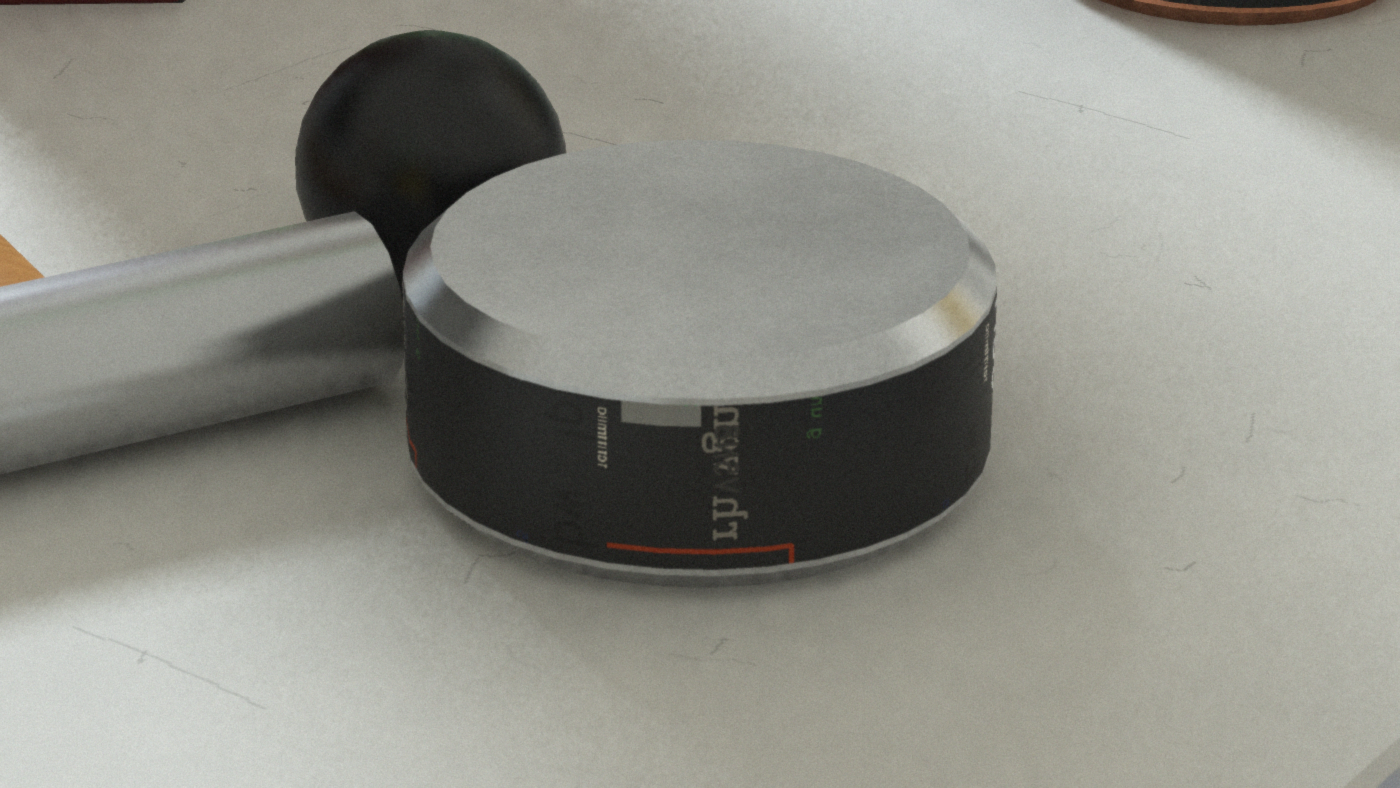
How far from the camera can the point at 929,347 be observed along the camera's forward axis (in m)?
0.560

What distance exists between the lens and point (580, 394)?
0.550 meters

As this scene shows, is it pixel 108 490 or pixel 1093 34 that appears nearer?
pixel 108 490

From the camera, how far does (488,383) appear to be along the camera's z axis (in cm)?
55.8

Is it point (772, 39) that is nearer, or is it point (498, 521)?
point (498, 521)

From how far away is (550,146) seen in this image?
63.3 cm

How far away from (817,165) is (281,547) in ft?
0.331

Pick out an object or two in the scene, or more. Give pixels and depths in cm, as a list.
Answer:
- can [699,361]: 54.8 cm

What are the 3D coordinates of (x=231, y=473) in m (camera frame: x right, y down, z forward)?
(-0.068, 0.012, 0.594)

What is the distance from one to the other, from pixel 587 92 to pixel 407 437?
0.495 feet

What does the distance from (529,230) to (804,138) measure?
5.20 inches

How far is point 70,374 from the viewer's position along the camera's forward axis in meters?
0.582

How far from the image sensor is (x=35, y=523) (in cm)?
57.9

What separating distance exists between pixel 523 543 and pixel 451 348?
29mm

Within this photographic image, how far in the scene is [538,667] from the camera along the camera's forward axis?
54.4cm

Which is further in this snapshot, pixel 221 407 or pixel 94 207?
pixel 94 207

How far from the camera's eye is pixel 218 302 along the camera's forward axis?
593 mm

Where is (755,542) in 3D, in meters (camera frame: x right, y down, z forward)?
(0.008, 0.020, 0.557)
